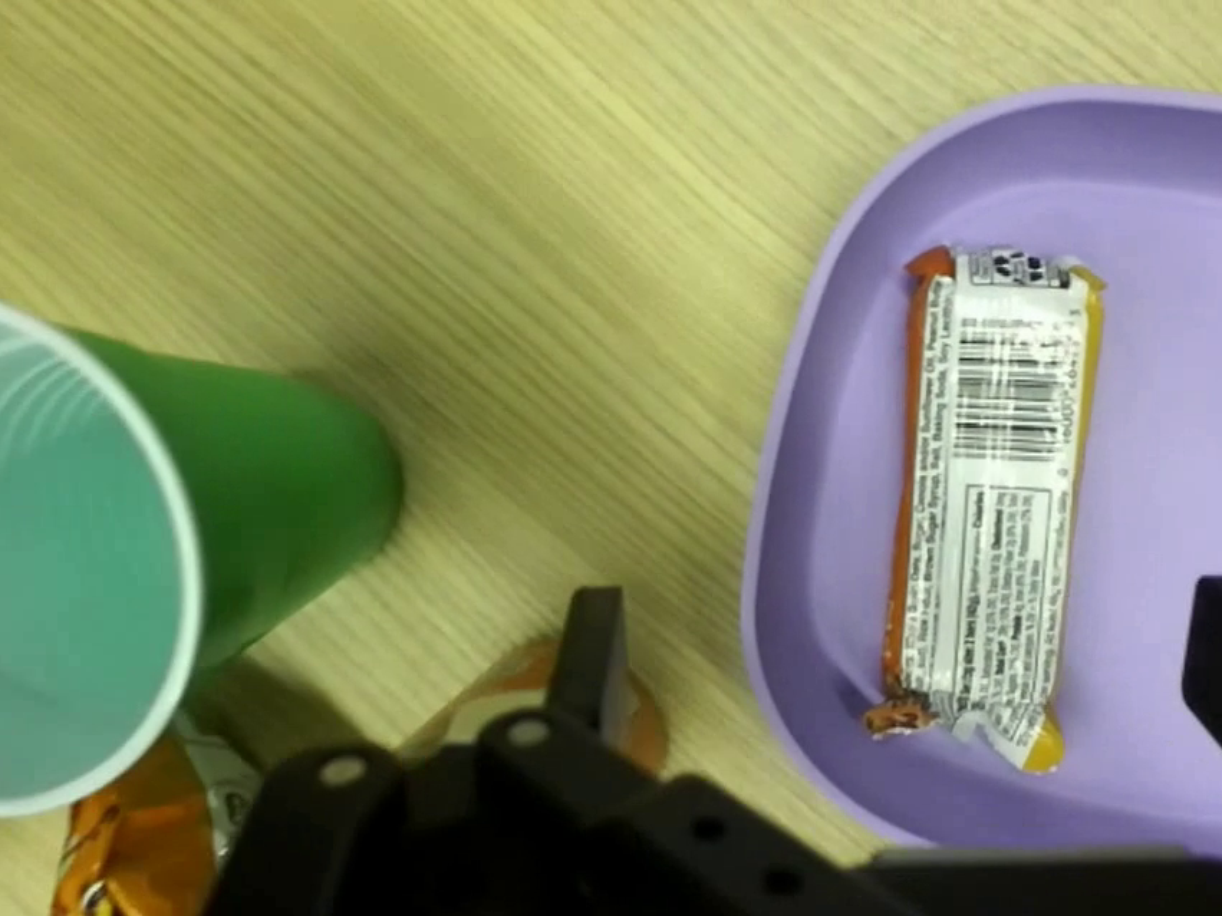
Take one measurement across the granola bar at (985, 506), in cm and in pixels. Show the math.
Actual size ≈ 12.4 cm
Opposite edges: (963, 739), (1010, 247)
Apparent size = √((1010 − 963)² + (739 − 247)²) = 494 px
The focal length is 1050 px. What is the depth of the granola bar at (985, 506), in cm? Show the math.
Distance = focal length × actual size / apparent size = 1050 × 12.4 / 494 = 26.4 cm
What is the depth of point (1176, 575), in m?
0.267
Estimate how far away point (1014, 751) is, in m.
0.263
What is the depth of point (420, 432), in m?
0.289
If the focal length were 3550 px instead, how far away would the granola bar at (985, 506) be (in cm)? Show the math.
Distance = focal length × actual size / apparent size = 3550 × 12.4 / 494 = 89.1 cm
